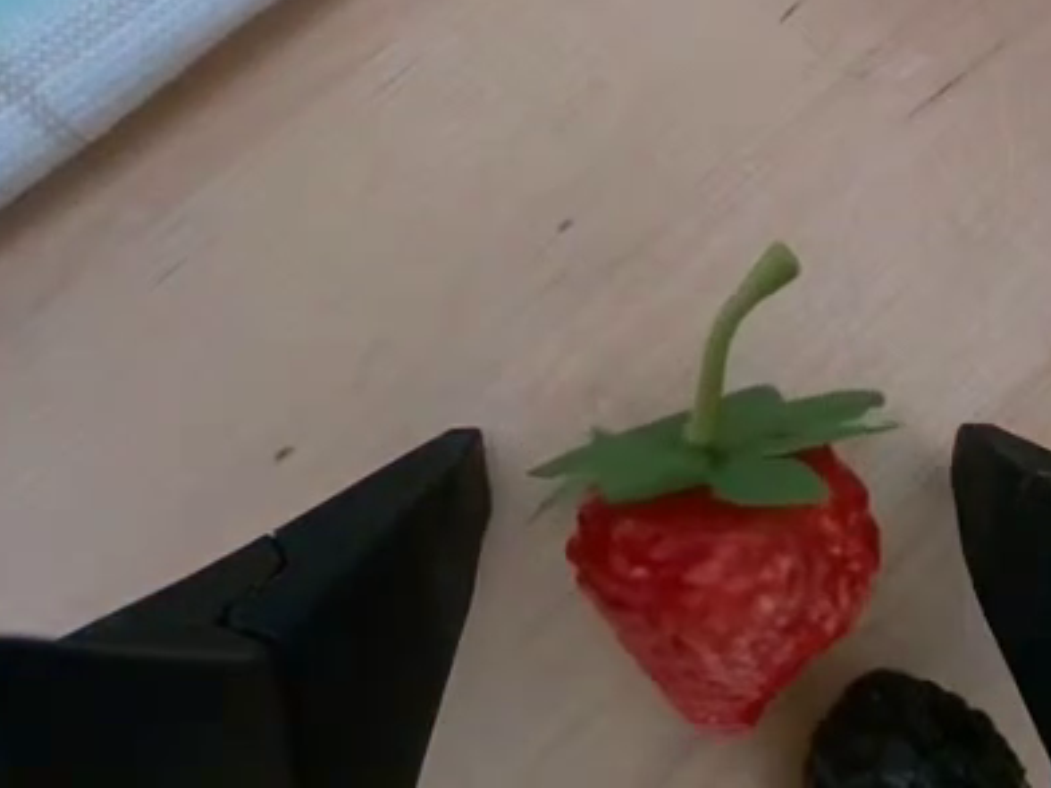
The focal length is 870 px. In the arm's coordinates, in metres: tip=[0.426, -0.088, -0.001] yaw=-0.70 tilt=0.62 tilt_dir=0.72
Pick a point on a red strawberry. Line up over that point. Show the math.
Red strawberry: at (722, 588)
Spot straight below the gripper: (697, 466)
Error right in the picture ~ -0.003 m
Error up in the picture ~ -0.014 m
Picture right, in the arm's axes = (cos(yaw), sin(yaw)) = (cos(-0.70), sin(-0.70)) = (0.765, -0.644)
Picture up, in the arm's axes = (-sin(yaw), cos(yaw)) = (0.644, 0.765)
Move = error right * picture right + error up * picture up = -0.003 * (0.765, -0.644) + (-0.014) * (0.644, 0.765) = (-0.011, -0.009) m
New position = tip + move = (0.426, -0.088) + (-0.011, -0.009) = (0.415, -0.097) m
Length of the move = sqrt((-0.011)**2 + (-0.009)**2) = 0.014 m
Lined up to begin with (within 0.02 m)? 0.014 < 0.02, so yes
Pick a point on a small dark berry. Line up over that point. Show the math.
Small dark berry: at (918, 743)
Spot straight below the gripper: (697, 466)
Error right in the picture ~ 0.021 m
Error up in the picture ~ -0.031 m
Picture right, in the arm's axes = (cos(yaw), sin(yaw)) = (cos(-0.70), sin(-0.70)) = (0.765, -0.644)
Picture up, in the arm's axes = (-sin(yaw), cos(yaw)) = (0.644, 0.765)
Move = error right * picture right + error up * picture up = 0.021 * (0.765, -0.644) + (-0.031) * (0.644, 0.765) = (-0.004, -0.037) m
New position = tip + move = (0.426, -0.088) + (-0.004, -0.037) = (0.422, -0.125) m
Length of the move = sqrt((-0.004)**2 + (-0.037)**2) = 0.037 m
Lined up to begin with (within 0.02 m)? 0.037 >= 0.02, so no
